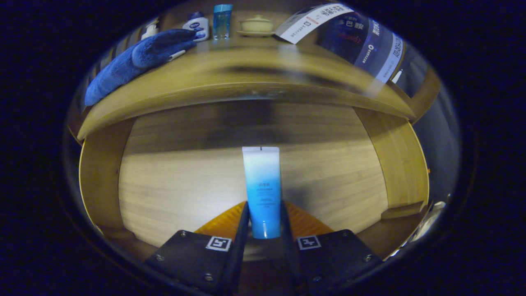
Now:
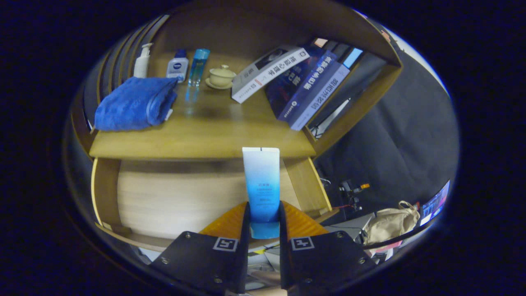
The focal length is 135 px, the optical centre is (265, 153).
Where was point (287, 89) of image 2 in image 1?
[352, 33]
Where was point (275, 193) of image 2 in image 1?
moved
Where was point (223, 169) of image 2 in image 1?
[283, 140]
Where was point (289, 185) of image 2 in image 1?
[376, 165]
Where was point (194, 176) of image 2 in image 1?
[230, 153]
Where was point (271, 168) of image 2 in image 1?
moved
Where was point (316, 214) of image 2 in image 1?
[411, 213]
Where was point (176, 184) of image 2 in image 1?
[198, 170]
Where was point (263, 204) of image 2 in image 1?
moved
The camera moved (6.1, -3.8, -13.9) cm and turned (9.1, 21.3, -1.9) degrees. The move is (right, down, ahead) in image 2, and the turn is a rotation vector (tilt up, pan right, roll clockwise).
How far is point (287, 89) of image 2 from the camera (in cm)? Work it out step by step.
Same point in image 1: (352, 33)
Lens distortion: too large to triangulate
Depth ~ 31.5 cm
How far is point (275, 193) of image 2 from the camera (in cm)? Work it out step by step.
Same point in image 1: it moved, so can't triangulate
Depth ~ 12.8 cm
